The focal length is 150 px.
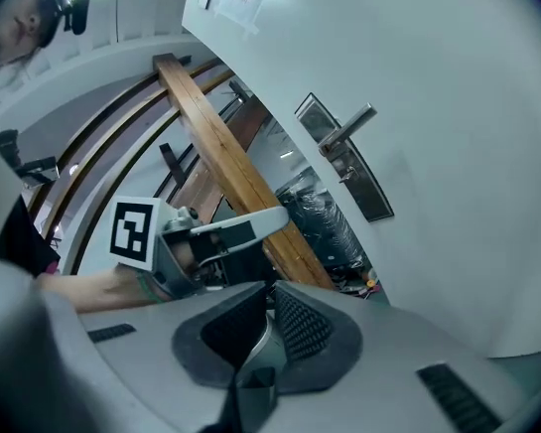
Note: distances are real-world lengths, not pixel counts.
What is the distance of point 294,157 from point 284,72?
3.303m

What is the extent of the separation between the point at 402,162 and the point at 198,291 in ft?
1.268

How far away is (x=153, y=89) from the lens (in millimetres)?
875

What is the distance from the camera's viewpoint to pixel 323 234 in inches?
43.22

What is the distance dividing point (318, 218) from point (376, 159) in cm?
82.7

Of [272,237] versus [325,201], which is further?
[325,201]

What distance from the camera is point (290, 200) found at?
1.112 meters

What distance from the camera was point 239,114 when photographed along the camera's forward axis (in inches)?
36.65

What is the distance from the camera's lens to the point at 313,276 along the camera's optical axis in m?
0.677

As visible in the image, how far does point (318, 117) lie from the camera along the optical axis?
0.298 m

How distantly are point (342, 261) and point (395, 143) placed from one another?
106.3 centimetres

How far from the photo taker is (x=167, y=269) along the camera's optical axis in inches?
4.65

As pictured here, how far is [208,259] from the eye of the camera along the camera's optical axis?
0.458 feet

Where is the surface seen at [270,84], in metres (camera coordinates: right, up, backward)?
(0.001, 0.360, -0.328)

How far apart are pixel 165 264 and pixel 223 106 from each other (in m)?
3.387

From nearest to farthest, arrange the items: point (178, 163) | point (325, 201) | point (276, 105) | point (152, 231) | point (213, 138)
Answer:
point (152, 231)
point (276, 105)
point (213, 138)
point (325, 201)
point (178, 163)

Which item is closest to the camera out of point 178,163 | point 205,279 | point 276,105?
point 205,279

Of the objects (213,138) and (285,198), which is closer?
(213,138)

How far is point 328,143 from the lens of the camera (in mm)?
259

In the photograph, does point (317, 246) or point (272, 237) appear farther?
point (317, 246)

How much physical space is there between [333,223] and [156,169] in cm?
229.6

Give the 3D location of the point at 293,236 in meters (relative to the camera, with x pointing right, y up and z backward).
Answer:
(0.105, -0.094, -0.680)

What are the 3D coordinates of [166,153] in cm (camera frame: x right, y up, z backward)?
(-149.9, 89.7, -179.0)
